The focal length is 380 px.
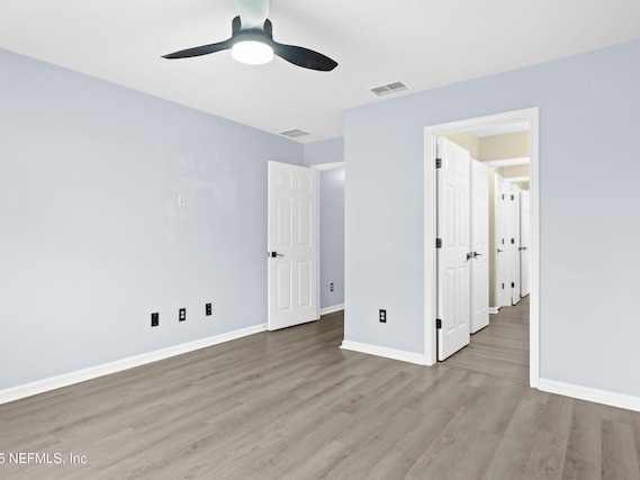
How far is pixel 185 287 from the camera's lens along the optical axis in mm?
3956

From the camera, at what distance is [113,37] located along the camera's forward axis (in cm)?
258

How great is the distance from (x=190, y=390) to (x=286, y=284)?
212 centimetres

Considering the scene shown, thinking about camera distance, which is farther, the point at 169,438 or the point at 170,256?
the point at 170,256

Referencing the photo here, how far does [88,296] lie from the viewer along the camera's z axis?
3.21 metres

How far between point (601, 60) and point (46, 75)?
411 cm

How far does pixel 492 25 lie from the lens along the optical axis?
2.39 m

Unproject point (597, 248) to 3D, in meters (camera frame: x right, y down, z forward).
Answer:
(1.94, 0.06, 2.64)

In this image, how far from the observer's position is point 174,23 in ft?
7.84

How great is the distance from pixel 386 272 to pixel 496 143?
10.1 ft

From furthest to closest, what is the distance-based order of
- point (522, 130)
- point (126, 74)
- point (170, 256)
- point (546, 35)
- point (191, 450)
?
point (522, 130), point (170, 256), point (126, 74), point (546, 35), point (191, 450)

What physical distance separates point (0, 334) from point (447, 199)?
3749 mm

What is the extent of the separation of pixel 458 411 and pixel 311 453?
3.54 ft

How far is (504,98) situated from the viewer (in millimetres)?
3072

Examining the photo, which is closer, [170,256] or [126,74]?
[126,74]

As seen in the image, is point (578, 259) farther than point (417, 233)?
No

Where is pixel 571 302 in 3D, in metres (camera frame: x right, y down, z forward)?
(1.83, 0.46, 2.74)

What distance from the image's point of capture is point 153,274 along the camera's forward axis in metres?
3.69

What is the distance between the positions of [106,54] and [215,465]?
286 centimetres

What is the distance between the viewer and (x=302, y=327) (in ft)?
16.3

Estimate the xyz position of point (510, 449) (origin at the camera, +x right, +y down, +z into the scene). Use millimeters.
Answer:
(1039, 1143, 2067)

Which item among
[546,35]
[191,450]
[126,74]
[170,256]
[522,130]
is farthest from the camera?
[522,130]

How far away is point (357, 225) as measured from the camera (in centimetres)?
392
